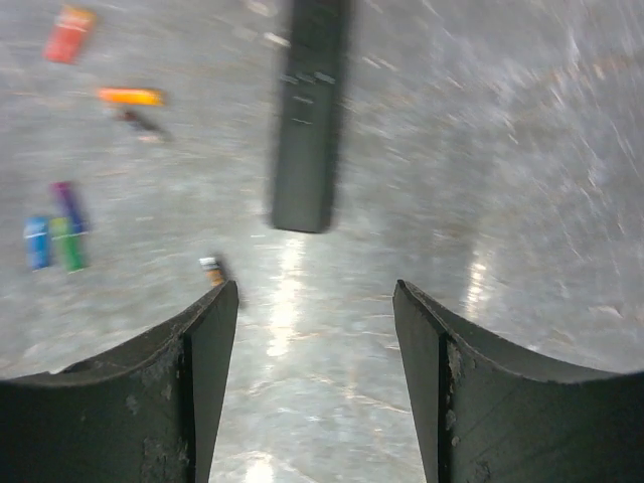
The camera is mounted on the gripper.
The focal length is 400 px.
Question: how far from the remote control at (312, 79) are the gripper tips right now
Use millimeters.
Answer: 157 millimeters.

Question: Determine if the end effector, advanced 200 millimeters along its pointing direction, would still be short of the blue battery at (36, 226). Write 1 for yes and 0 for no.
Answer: 0

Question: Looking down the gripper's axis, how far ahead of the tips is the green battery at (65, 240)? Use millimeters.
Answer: 115 millimeters.

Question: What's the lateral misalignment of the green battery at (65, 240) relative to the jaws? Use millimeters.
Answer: 194 millimeters to the left.

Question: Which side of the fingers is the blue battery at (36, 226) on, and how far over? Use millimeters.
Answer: 227 millimeters to the left.

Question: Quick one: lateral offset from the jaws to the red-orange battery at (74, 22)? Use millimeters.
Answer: 183 millimeters to the left.

